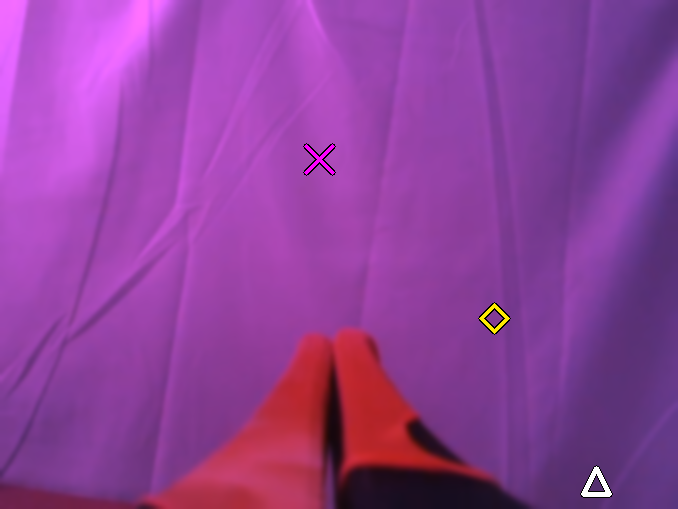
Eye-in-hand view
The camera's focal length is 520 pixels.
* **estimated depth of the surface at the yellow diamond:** 676 mm
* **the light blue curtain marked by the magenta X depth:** 685 mm
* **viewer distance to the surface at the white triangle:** 672 mm
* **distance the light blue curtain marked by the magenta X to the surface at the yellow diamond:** 306 mm
